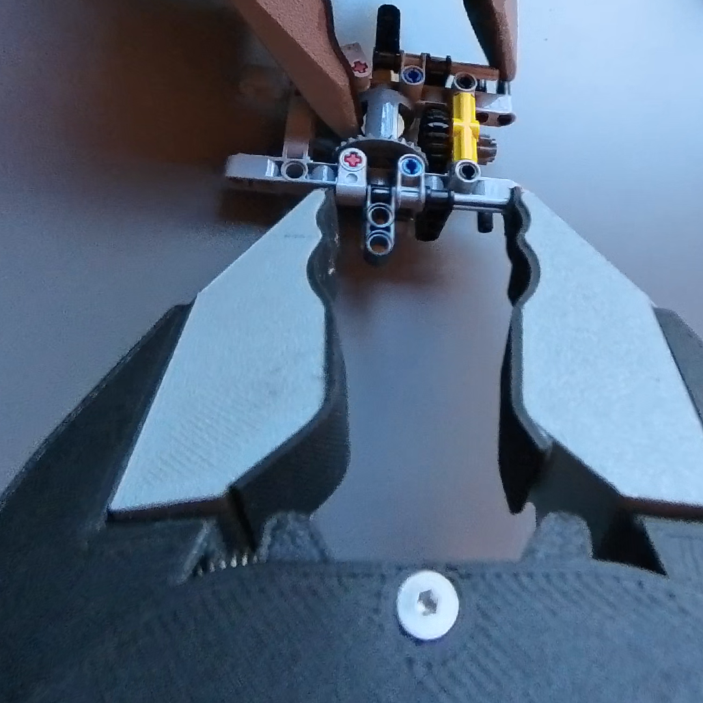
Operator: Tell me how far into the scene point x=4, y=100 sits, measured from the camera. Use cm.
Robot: 14.9
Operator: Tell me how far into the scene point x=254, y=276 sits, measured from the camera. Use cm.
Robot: 10.2
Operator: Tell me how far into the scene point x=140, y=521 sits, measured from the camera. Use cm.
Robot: 7.0
